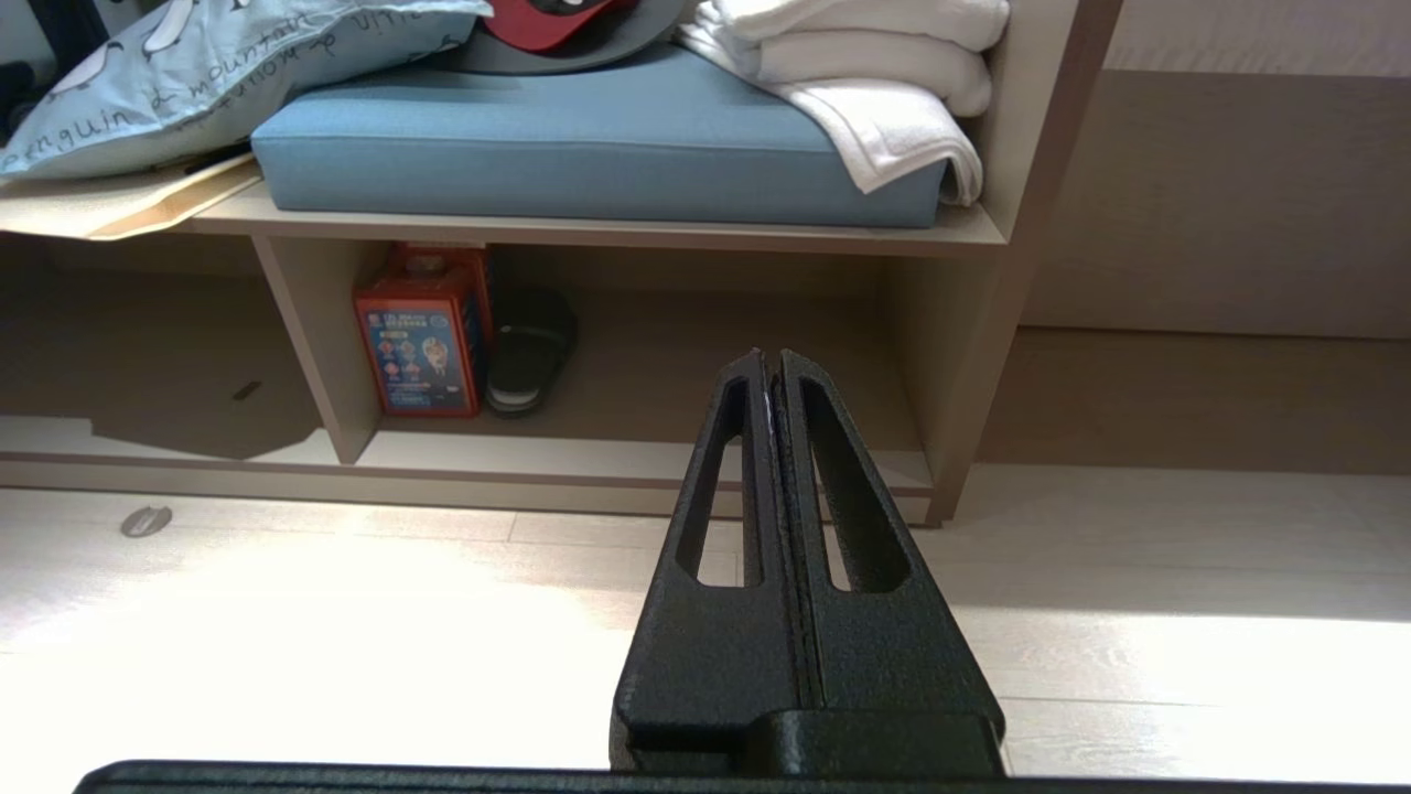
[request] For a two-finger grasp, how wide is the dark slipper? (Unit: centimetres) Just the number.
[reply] 10.6
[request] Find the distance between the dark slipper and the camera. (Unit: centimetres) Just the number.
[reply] 110.1
